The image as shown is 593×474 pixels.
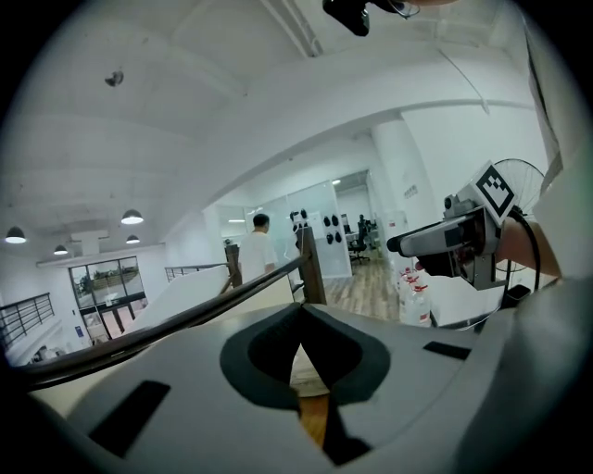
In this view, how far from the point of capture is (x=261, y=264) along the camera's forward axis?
1.433 meters

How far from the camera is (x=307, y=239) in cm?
148.3

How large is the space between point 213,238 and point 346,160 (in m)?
3.542

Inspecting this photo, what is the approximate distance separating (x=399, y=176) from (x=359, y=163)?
4.525 feet

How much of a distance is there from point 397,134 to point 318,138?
933 millimetres

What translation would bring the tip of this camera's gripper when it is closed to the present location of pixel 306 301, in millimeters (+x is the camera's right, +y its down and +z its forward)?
(70, 582, 1158)

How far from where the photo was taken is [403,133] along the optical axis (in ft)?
3.373

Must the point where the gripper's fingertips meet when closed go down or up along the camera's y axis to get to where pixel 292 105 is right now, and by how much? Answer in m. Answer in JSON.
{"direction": "up", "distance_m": 1.561}

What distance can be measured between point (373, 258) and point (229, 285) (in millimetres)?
4041

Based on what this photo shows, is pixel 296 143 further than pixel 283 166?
No

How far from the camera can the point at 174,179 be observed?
2.993 m

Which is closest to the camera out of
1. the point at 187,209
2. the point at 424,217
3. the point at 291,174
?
the point at 424,217

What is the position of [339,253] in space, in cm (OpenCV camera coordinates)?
(98.6, 42.4, 323.3)

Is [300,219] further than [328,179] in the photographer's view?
Yes

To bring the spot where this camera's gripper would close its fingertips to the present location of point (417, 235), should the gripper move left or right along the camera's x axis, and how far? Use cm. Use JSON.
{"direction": "right", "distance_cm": 12.9}

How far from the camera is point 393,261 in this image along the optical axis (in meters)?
2.005

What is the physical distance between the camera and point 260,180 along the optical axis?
13.073 ft

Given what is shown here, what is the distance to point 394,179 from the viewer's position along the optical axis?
1.967m

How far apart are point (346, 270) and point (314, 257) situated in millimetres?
2043

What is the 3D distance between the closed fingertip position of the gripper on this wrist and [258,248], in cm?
141.2

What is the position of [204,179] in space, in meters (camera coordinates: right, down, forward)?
(-1.735, -1.045, 2.206)

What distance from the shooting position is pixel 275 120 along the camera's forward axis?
4.563 feet

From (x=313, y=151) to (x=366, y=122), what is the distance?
2342 mm

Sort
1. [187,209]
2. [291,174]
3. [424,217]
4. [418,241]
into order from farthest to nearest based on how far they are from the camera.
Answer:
[291,174] → [187,209] → [424,217] → [418,241]

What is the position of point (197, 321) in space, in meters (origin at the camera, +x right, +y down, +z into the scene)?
(-0.363, 0.314, 0.395)

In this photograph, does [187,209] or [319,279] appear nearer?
[319,279]

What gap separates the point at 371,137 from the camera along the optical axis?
2.560m
